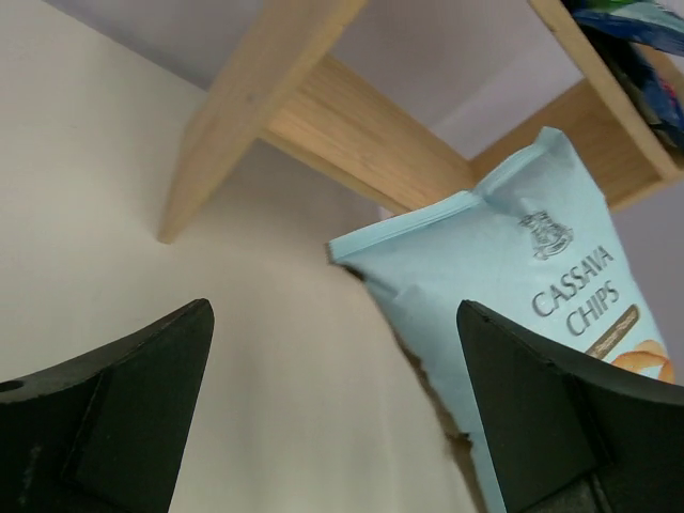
[INFO] distance from camera to the spot at (516, 111): 781 mm.
[INFO] distance from camera to the spot at (432, 370): 204 mm.
[INFO] distance from camera to the spot at (277, 434): 465 mm.
[INFO] distance from camera to the spot at (609, 27): 307 mm.
[INFO] distance from camera to the spot at (386, 104): 555 mm.
[INFO] distance from camera to the spot at (498, 58): 685 mm.
[INFO] depth reading for the spot at (649, 83): 362 mm.
